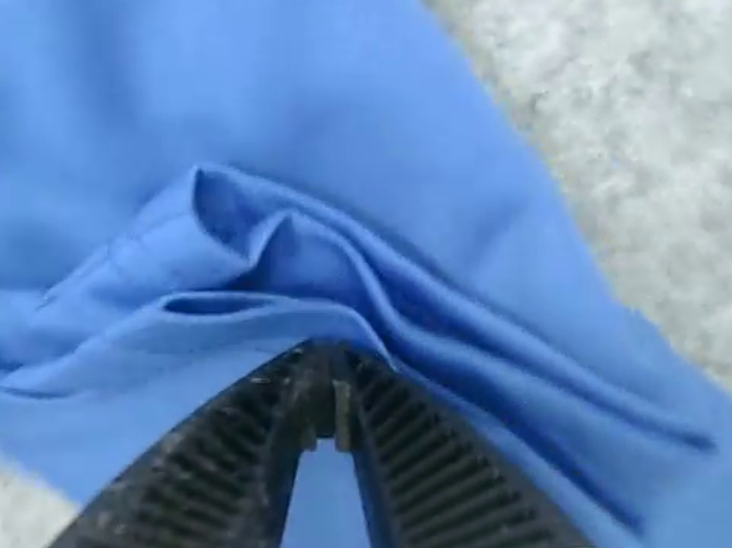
Can you tell how far the spot at pixel <249, 232> is from the camera?
123 millimetres.
If you stretched a string from the spot at pixel <619, 260> straight to the spot at pixel <654, 183>, how long would it be?
16 millimetres.
depth from camera for the spot at pixel <547, 266>
127 millimetres.
How far into the scene is the spot at pixel <14, 434>, counting from the camera?
139 millimetres.
What depth does the camera see the spot at pixel <654, 183> at?
132 millimetres.
Depth to the spot at pixel <619, 260>, please.
138 millimetres.
Depth of the spot at pixel <486, 402> from the viewer?
136 millimetres.
How far from the spot at pixel <547, 266> is the spot at pixel <14, 434>?
109 millimetres.
